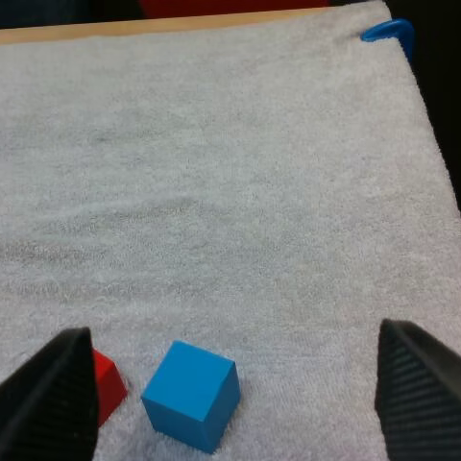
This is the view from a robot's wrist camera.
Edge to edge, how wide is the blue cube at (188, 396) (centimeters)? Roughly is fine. 5 centimeters
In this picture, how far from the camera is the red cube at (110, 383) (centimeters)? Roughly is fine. 33 centimeters
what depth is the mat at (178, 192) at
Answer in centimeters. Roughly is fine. 47 centimeters
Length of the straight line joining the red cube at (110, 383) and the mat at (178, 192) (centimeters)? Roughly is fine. 19 centimeters
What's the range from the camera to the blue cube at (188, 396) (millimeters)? 309 millimeters
